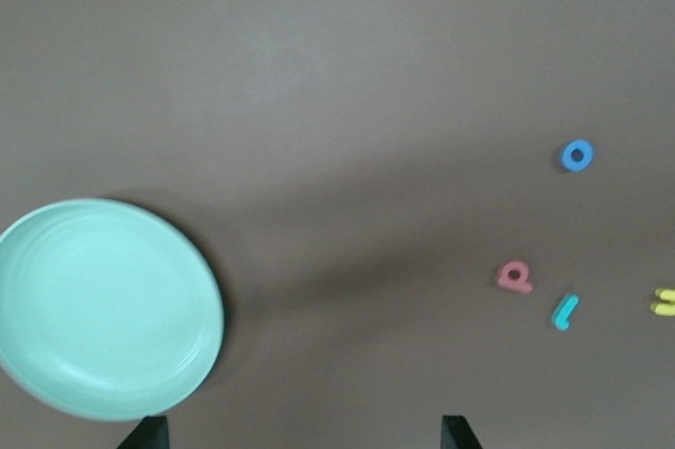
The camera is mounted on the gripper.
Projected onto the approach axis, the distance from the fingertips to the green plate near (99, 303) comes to 9.3 in.
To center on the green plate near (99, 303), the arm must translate left.
